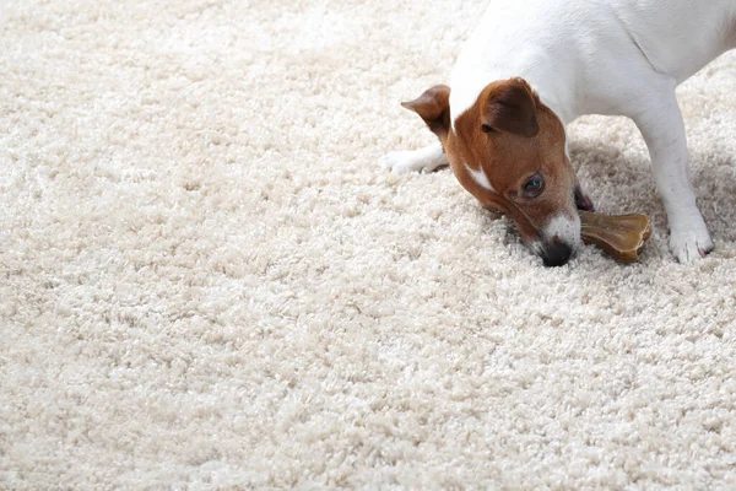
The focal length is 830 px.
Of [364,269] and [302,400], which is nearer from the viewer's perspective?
[302,400]

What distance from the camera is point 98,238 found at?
229 cm

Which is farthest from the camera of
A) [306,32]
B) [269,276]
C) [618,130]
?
[306,32]

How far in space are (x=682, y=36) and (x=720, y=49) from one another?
176mm

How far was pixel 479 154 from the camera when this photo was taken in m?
2.07

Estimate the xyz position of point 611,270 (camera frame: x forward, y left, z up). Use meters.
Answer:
(2.15, -0.63, -0.07)

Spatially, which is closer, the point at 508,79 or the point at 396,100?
the point at 508,79

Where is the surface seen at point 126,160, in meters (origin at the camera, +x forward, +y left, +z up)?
(2.58, 0.75, 0.27)

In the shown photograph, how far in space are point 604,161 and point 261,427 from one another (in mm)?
1350

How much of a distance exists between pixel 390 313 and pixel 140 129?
45.9 inches

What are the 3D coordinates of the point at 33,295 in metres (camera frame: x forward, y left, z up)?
(2.10, 0.85, -0.13)

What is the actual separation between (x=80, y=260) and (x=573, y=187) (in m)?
1.35

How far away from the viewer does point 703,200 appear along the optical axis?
235 cm

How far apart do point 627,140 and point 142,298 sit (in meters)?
1.53

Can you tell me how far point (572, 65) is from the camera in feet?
6.95

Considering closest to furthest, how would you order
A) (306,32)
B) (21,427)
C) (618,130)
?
(21,427) → (618,130) → (306,32)

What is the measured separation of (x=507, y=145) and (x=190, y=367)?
36.8 inches

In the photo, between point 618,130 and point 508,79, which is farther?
point 618,130

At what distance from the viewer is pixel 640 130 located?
2248 millimetres

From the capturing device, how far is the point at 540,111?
2074mm

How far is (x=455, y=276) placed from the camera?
2.15 m

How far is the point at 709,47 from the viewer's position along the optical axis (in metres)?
2.26

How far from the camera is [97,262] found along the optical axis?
2.22m
